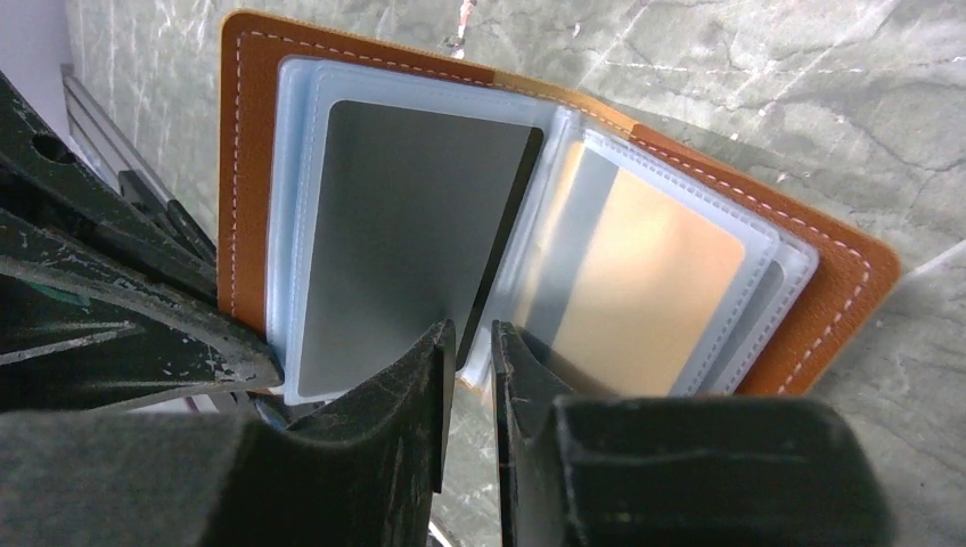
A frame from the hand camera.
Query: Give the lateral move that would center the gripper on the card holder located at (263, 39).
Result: It's 3.8 cm to the left.
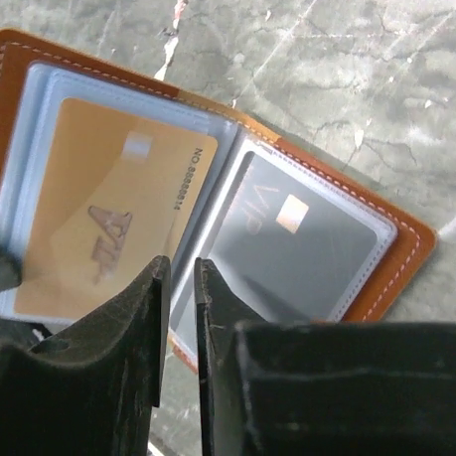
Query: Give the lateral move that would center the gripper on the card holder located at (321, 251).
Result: It's 4.5 cm to the right.
